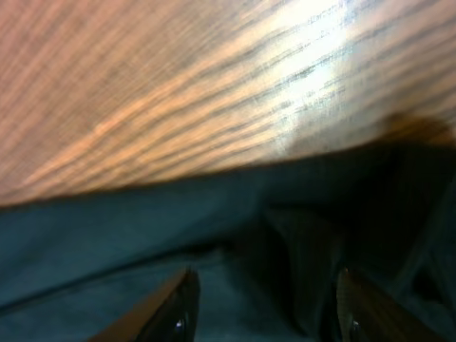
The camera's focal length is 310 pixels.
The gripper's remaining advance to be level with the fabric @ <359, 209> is two inches.
